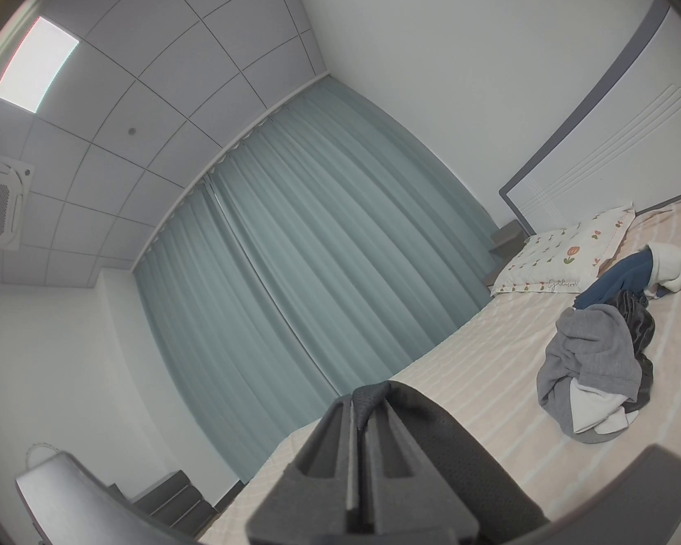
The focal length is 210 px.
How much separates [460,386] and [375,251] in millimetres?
1082

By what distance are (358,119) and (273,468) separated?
251.1 cm

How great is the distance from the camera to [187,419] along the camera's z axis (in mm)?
1657

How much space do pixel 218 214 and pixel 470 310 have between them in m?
2.302

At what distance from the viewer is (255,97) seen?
1644 millimetres

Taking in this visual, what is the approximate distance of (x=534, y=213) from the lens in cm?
87.7

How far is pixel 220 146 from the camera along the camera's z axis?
1867mm

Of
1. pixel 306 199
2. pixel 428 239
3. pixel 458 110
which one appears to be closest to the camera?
pixel 458 110

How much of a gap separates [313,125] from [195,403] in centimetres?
299.8

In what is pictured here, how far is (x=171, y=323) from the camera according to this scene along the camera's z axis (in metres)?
1.908

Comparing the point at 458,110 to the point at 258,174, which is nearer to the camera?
the point at 458,110

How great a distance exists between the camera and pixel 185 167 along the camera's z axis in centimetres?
178.8

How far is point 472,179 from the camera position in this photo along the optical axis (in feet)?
4.136

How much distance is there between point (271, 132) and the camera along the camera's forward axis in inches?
72.96

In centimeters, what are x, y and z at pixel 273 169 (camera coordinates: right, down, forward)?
(-60.1, -92.2, 178.2)

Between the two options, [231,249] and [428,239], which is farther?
[231,249]

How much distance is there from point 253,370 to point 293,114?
7.857ft

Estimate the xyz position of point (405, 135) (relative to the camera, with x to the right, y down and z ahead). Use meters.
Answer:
(0.517, -1.134, 1.535)

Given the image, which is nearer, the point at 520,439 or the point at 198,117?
the point at 520,439

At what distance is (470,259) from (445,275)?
0.751 ft

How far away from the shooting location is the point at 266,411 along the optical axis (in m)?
1.570

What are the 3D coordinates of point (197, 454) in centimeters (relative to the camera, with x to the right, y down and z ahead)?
(-146.8, 178.3, 146.0)

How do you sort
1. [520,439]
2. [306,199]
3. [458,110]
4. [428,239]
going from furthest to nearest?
[306,199] > [428,239] > [458,110] > [520,439]
